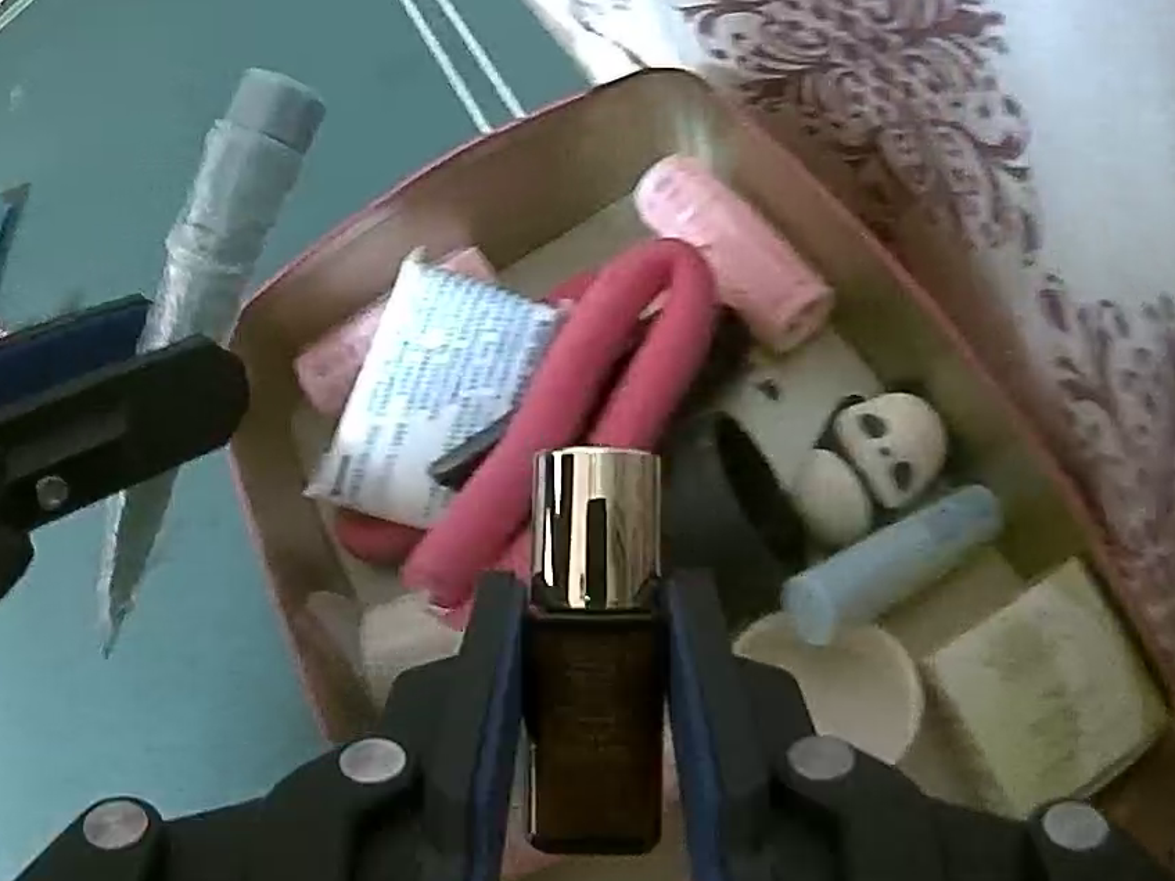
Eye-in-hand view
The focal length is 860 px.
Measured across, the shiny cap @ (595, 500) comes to 1.7 cm.
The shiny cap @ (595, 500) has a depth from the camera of 11.4 cm.
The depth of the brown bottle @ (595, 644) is 10.7 cm.
